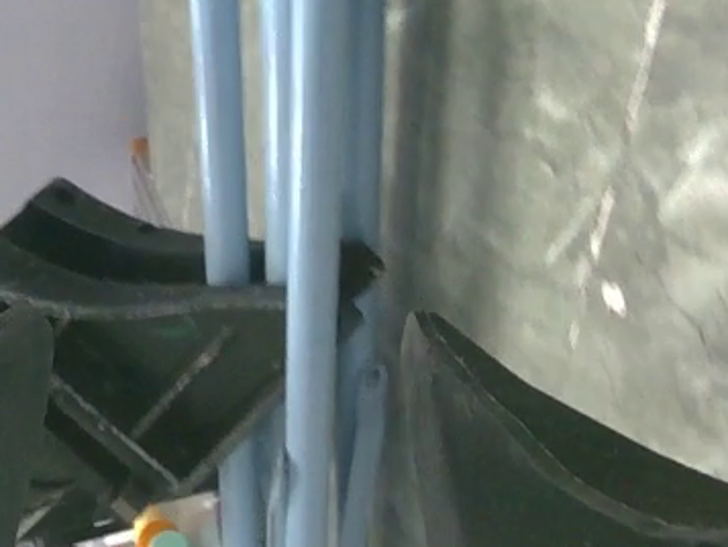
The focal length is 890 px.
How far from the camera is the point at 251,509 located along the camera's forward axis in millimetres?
292

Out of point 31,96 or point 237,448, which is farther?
point 31,96

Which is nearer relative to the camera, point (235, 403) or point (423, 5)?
point (423, 5)

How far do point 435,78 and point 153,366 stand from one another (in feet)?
0.380

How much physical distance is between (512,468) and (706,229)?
0.091 meters

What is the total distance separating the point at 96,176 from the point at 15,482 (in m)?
0.641

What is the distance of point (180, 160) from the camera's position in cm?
57.3

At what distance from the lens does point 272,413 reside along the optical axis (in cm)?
27.7

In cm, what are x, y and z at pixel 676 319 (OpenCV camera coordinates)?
(5.8, 0.8, 17.5)

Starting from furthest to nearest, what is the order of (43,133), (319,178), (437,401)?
(43,133), (319,178), (437,401)

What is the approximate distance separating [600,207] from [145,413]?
0.478 feet

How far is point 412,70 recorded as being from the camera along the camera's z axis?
9.90 inches

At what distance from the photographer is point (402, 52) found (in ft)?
0.836

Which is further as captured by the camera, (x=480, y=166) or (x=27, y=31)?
(x=27, y=31)

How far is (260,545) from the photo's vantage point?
30.1cm

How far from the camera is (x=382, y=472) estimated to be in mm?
334

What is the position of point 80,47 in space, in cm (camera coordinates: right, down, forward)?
(-22.2, -17.6, 66.1)

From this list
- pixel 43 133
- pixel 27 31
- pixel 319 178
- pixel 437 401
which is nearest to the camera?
pixel 437 401

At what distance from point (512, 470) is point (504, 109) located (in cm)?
13.8

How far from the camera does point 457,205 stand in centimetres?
24.3

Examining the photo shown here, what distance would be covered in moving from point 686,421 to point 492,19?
9.8 centimetres

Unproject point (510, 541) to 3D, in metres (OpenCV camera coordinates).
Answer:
(0.014, 0.026, 0.090)

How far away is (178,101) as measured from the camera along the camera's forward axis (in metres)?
0.549
